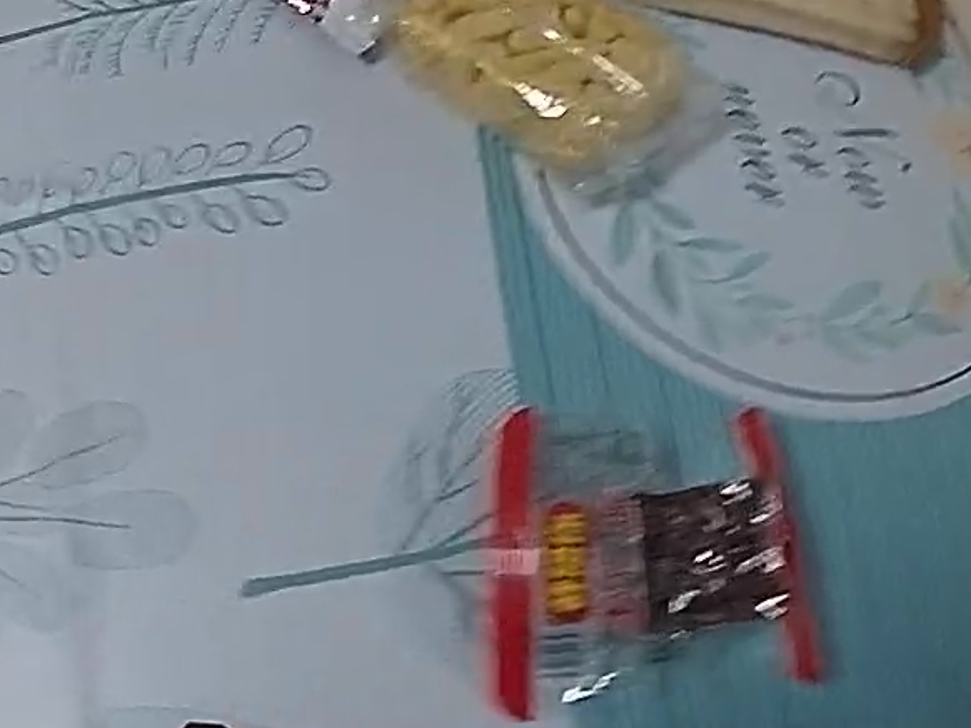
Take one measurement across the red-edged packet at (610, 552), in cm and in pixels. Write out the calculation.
Real span ≈ 8.7 cm
Edges: (489, 568), (797, 529)
Span in the image = sqrt((797 - 489)^2 + (568 - 529)^2) = 310 px
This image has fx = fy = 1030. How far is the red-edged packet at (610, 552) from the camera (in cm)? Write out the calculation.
Depth = focal length * real span / span in the image = 1030 * 8.7 / 310 = 28.9 cm
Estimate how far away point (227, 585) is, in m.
0.28
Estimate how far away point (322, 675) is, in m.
0.27
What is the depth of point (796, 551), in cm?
30.5
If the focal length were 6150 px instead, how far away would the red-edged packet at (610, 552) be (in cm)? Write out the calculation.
Depth = focal length * real span / span in the image = 6150 * 8.7 / 310 = 172.6 cm
